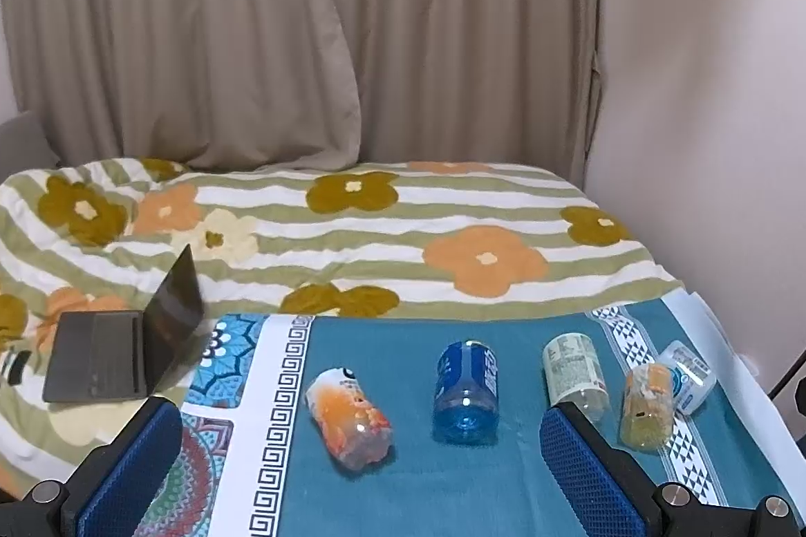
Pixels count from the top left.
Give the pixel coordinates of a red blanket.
Red blanket not visible
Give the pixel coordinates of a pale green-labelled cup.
(574,372)
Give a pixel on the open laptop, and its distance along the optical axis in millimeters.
(125,341), 785 millimeters
